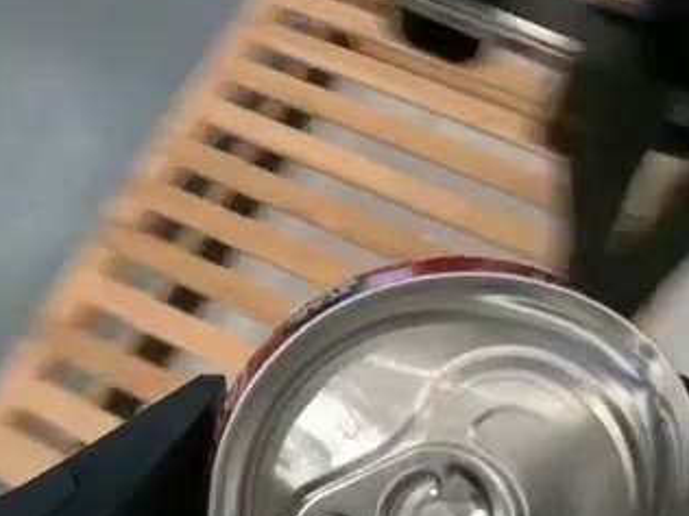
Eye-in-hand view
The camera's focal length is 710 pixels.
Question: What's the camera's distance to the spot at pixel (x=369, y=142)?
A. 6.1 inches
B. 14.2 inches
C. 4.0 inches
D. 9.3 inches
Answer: B

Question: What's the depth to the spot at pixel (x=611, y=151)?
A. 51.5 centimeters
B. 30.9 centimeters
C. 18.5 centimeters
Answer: C

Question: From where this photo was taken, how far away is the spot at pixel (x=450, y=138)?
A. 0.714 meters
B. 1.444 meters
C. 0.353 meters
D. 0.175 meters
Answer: C

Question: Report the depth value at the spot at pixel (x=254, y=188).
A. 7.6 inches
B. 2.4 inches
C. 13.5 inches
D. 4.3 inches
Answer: C

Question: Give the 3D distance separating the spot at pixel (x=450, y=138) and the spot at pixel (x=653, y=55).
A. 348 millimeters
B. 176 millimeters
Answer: B

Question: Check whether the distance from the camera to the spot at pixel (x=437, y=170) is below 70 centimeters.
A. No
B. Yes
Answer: B

